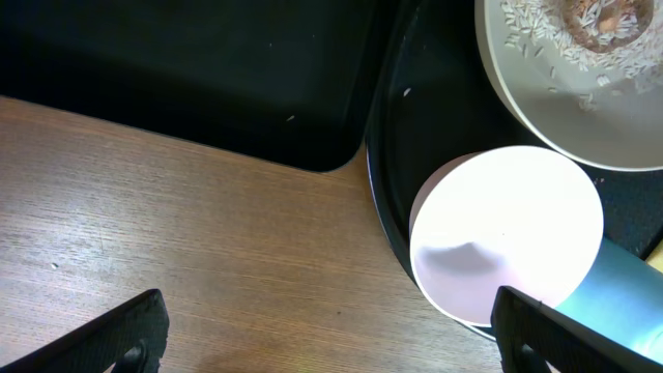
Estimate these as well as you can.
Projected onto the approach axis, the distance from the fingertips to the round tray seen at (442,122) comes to 16.1 centimetres.
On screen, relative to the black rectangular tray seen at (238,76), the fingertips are lower.
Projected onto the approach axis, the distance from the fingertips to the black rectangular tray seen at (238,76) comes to 16.1 centimetres.
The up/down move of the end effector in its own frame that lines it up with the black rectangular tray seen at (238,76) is 4.1 centimetres up.
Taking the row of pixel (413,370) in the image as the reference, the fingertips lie above it.
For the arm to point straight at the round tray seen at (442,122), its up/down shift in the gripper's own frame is 0.9 centimetres up.
